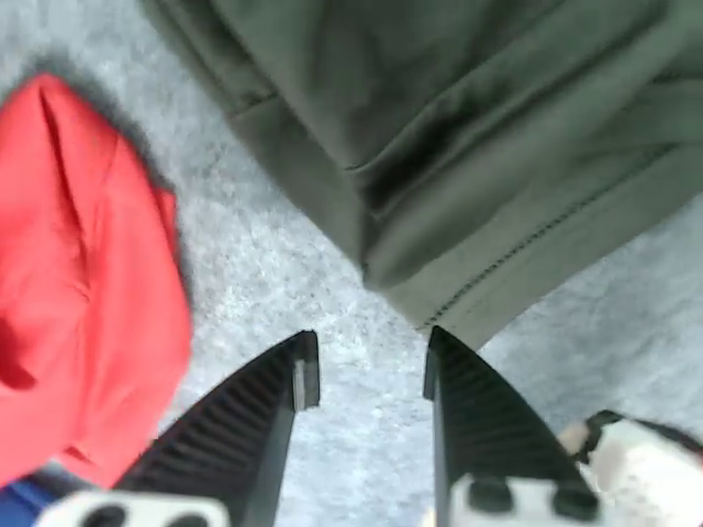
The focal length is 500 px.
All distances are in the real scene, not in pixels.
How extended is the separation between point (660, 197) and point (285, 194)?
11.2cm

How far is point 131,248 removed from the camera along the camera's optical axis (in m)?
0.13

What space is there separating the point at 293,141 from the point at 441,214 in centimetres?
4.5

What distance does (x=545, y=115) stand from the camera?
13.0 centimetres

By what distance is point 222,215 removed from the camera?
0.439ft

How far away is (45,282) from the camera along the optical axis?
132 mm

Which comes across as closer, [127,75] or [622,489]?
[127,75]

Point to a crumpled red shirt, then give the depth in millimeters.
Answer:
[88,286], 134 millimeters

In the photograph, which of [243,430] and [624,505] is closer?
[243,430]

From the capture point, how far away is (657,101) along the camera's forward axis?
13.5 cm

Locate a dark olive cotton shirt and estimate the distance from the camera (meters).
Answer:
[461, 142], 0.135 meters

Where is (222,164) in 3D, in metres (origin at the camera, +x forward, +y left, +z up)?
(0.126, 0.030, 0.024)

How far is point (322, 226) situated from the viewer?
0.14 metres

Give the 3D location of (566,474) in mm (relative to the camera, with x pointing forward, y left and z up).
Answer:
(83, -37, -35)

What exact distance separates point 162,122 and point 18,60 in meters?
0.03

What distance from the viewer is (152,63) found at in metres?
0.11

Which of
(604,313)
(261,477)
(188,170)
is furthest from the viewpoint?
(604,313)

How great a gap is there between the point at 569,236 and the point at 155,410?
0.14 m

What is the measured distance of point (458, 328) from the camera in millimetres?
169
